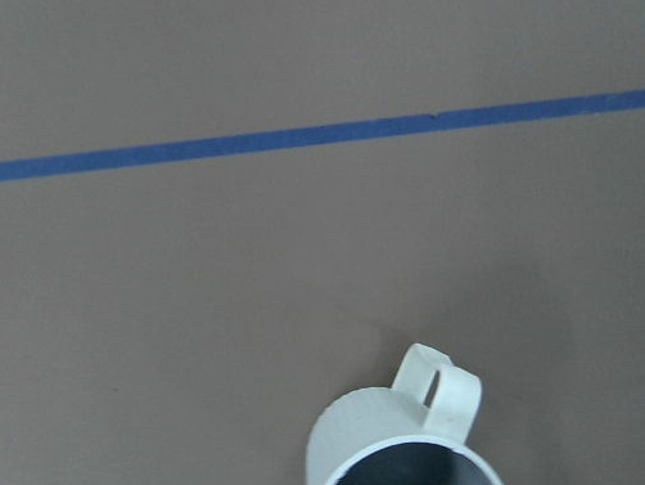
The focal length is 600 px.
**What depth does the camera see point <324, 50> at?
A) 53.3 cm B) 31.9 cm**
B) 31.9 cm

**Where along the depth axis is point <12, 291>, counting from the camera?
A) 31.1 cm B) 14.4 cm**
A) 31.1 cm

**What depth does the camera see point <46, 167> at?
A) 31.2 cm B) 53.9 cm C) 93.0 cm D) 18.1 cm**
A) 31.2 cm

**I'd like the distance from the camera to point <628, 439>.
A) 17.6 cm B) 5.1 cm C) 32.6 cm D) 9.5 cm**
C) 32.6 cm

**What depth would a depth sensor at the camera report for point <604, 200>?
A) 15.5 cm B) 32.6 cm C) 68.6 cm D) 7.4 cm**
B) 32.6 cm

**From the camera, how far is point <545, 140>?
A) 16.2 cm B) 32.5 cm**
B) 32.5 cm

